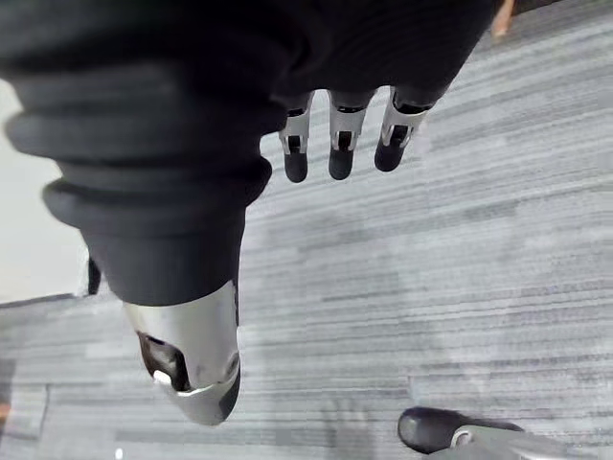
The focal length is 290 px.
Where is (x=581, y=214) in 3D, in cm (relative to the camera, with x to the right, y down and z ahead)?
(49.9, -4.9, 50.5)

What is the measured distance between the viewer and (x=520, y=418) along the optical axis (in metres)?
0.444

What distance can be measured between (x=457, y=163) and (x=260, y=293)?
519 millimetres

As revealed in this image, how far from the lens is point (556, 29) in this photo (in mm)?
639

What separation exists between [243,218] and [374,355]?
54.8 centimetres

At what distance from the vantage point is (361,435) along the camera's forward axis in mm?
511

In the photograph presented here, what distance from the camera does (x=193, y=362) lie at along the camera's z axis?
0.076 meters

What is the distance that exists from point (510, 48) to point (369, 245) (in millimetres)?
570

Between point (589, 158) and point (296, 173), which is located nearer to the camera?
point (296, 173)

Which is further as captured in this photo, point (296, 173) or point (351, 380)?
point (351, 380)

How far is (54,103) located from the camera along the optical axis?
0.042 metres

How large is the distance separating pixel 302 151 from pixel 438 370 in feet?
1.626

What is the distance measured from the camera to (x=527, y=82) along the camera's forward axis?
619 mm

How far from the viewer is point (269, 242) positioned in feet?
2.354

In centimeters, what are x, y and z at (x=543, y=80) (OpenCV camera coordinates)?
(52.1, -34.3, 60.8)

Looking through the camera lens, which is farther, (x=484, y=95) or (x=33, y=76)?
(x=484, y=95)

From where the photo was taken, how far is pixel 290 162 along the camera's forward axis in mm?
178

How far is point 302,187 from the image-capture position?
73.9cm

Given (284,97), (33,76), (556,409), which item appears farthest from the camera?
(556,409)

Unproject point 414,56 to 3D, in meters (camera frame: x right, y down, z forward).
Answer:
(0.027, -0.044, 0.068)

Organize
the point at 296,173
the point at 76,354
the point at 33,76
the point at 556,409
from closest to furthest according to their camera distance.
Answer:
the point at 33,76 → the point at 296,173 → the point at 556,409 → the point at 76,354

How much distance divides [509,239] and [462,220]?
0.084 meters

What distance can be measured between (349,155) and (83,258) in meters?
0.955
